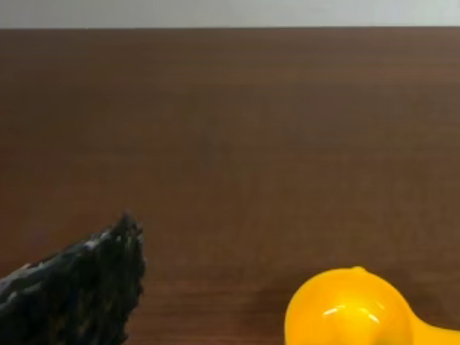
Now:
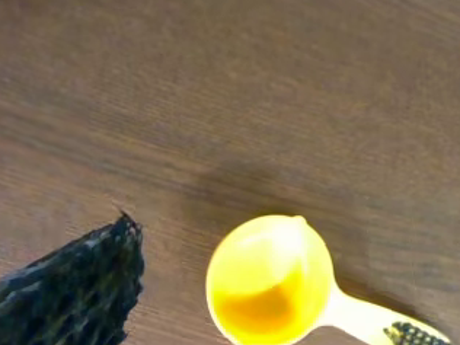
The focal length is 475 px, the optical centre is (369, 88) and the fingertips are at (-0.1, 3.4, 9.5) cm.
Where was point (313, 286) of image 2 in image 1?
[394, 328]
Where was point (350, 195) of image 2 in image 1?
[403, 268]
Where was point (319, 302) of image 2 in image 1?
[406, 339]
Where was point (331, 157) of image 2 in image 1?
[373, 245]
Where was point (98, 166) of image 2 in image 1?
[160, 312]
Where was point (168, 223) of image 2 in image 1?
[235, 341]
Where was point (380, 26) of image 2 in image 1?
[377, 151]
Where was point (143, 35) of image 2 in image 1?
[181, 213]
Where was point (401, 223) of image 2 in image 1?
out of view
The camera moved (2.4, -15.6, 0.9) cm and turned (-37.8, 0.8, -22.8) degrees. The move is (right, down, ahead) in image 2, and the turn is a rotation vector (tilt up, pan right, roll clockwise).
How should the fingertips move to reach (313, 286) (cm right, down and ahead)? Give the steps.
In image 1: (394, 328)
Lens distortion: small
Without the rotation = (394, 328) rotated by (37.8, -0.8, 22.8) degrees = (359, -6)
Parallax in y = -6 - 286 = -292 px
Pixels from centre = -6 - 88 = -94 px
Depth = (focal length * move down - pixels from centre * move ahead) / parallax = (475 * (-15.6) - (-94) * 0.9) / (-292) = (-7410 - (-84.6)) / (-292) = -7325.4 / (-292) = 25.1 cm
Right of the camera = (x - centre x) * depth / focal length = (313 - 369) * 25.1 / 475 = -3.0 cm
Down from the camera = (y - centre y) * depth / focal length = (286 - 88) * 25.1 / 475 = 10.5 cm
From the fingertips = (right, down, depth) - fingertips = (-3.0, 10.5, 25.1) - (-0.1, 3.4, 9.5) = (-2.9, 7.1, 15.6) cm
Between the fingers? no
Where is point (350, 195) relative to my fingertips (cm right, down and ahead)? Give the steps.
In image 1: (403, 268)
Lens distortion: small
Without the rotation = (403, 268) rotated by (37.8, -0.8, 22.8) degrees = (388, -51)
Parallax in y = -51 - 195 = -246 px
Pixels from centre = -51 - 88 = -139 px
Depth = (focal length * move down - pixels from centre * move ahead) / parallax = (475 * (-15.6) - (-139) * 0.9) / (-246) = (-7410 - (-125.1)) / (-246) = -7284.9 / (-246) = 29.6 cm
Right of the camera = (x - centre x) * depth / focal length = (350 - 369) * 29.6 / 475 = -1.2 cm
Down from the camera = (y - centre y) * depth / focal length = (195 - 88) * 29.6 / 475 = 6.7 cm
From the fingertips = (right, down, depth) - fingertips = (-1.2, 6.7, 29.6) - (-0.1, 3.4, 9.5) = (-1.1, 3.3, 20.1) cm
Between the fingers? no
